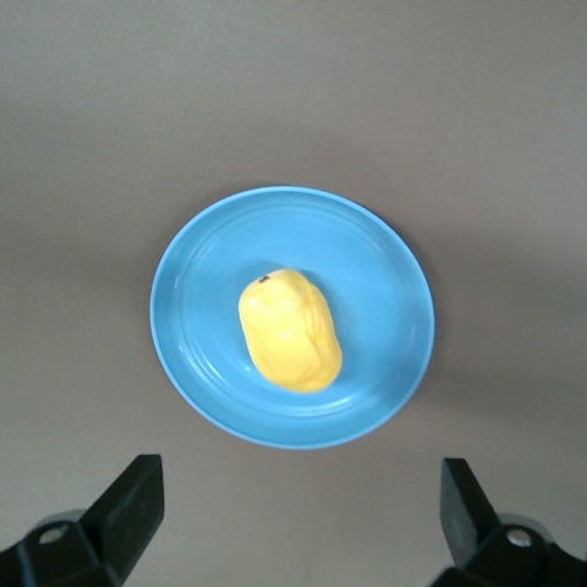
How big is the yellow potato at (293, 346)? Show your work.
True size ≈ 8.4 cm
Endpoints: (272, 273), (306, 391)
Size in pixels = √((306 - 272)² + (391 - 273)²) = 123 px
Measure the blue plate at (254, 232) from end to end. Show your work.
True size ≈ 19.8 cm
Endpoints: (151, 317), (433, 317)
Size in pixels = 433 - 151 = 282 px
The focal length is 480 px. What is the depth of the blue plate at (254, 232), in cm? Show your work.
Distance = focal length · true size / size in pixels = 480 · 19.8 / 282 = 33.7 cm
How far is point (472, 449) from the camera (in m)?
0.381
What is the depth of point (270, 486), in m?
0.403
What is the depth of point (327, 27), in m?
0.291
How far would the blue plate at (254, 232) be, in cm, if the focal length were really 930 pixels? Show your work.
Distance = focal length · true size / size in pixels = 930 · 19.8 / 282 = 65.3 cm
